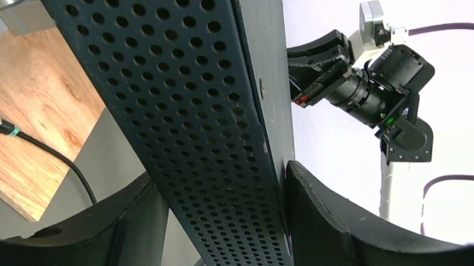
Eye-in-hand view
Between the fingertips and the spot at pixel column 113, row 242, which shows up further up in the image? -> In the image, the fingertips appear further up.
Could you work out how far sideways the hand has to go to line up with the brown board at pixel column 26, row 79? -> My estimate is 23.4 cm to the left.
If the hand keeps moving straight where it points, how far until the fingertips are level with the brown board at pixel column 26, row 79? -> 20.6 cm forward.
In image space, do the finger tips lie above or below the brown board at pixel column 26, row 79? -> The finger tips appear below the brown board at pixel column 26, row 79 in the picture.
